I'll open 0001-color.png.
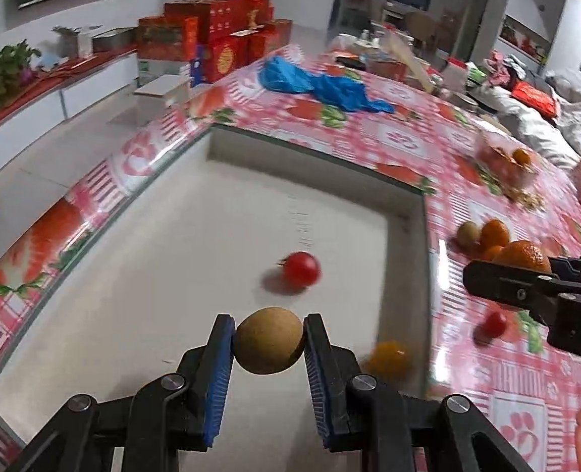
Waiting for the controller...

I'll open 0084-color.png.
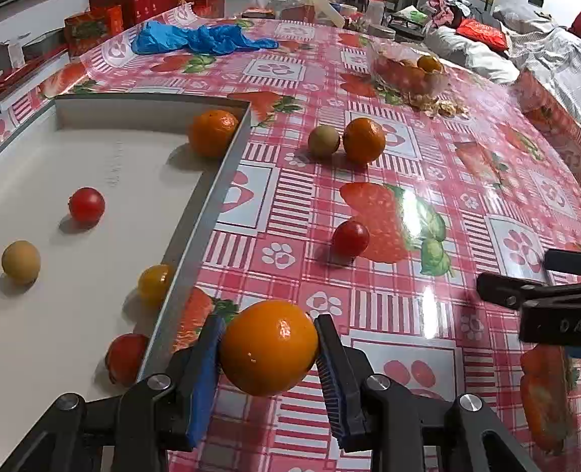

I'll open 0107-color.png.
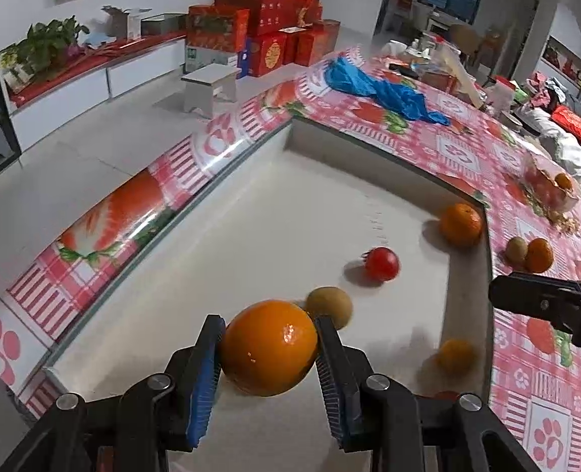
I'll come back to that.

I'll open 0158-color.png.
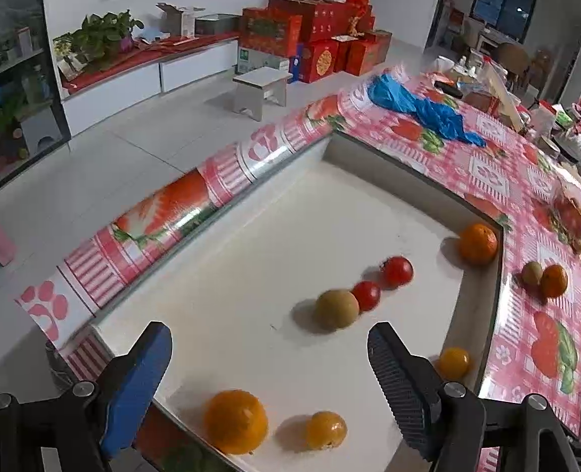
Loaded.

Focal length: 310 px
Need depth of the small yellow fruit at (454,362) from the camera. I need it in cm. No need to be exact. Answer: 18 cm.
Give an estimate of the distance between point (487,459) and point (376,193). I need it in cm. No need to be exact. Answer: 26 cm.
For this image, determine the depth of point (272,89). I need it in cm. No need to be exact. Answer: 143 cm.
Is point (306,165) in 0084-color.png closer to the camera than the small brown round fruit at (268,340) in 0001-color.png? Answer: No.
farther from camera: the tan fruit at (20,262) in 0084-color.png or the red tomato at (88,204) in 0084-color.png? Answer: The red tomato.
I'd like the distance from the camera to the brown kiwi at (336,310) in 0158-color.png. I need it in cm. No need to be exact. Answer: 19 cm.
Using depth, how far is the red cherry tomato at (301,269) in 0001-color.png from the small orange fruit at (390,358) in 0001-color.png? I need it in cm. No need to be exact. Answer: 8 cm.
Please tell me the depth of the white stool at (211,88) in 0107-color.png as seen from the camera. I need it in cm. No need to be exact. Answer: 128 cm.
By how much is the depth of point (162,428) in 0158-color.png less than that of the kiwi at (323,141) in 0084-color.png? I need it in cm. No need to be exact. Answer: 9 cm.
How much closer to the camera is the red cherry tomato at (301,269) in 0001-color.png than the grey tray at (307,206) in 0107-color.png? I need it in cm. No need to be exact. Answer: 6 cm.
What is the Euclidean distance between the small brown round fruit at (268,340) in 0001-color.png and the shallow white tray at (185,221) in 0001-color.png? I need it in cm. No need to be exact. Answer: 15 cm.
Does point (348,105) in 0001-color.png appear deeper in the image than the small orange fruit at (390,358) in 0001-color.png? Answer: Yes.
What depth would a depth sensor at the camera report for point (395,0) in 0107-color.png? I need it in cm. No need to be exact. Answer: 385 cm.
